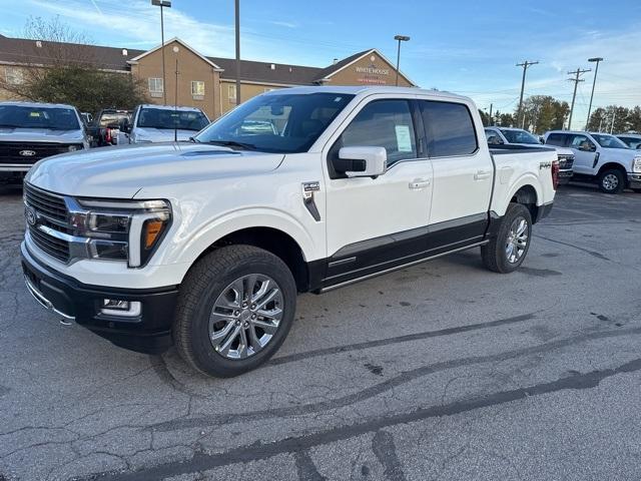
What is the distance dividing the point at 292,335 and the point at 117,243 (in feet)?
5.67

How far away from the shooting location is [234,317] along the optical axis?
312 centimetres

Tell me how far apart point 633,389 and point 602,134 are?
1612 centimetres

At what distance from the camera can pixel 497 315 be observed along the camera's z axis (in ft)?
14.9

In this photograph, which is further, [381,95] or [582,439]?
[381,95]

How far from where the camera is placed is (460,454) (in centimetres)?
254

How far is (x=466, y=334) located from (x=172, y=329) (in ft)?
8.10

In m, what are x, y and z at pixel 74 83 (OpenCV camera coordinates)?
(-15.87, -10.12, 30.72)

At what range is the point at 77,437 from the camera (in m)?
2.57

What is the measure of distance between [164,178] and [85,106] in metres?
33.8

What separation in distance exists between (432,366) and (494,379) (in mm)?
430

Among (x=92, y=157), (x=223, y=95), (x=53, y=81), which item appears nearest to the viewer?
(x=92, y=157)

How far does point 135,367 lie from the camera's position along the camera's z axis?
331cm

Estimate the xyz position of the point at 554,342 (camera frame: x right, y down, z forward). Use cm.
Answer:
(195, 85, 397)

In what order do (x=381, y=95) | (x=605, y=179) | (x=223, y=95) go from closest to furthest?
(x=381, y=95), (x=605, y=179), (x=223, y=95)

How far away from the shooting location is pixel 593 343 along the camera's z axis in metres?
3.98

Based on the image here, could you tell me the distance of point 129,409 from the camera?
285 cm

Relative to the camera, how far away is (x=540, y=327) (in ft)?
14.1

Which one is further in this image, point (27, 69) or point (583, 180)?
point (27, 69)

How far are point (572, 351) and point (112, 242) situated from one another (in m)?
3.49

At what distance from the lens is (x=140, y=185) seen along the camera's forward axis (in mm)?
2674

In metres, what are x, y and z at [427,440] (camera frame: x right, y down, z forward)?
(0.59, 1.11, 2.64)

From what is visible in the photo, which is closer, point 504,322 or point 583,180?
point 504,322
